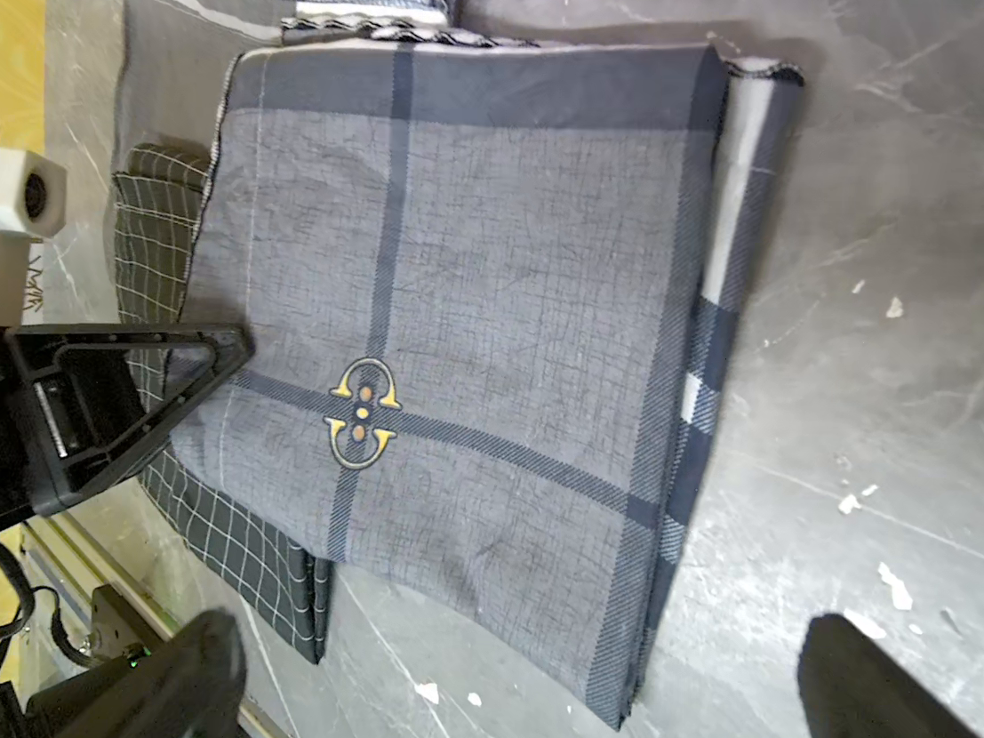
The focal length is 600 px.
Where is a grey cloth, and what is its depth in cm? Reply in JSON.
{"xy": [476, 220], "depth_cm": 21.7}
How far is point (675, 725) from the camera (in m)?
0.191
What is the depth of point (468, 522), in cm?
22.1
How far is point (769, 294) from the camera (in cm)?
17.2
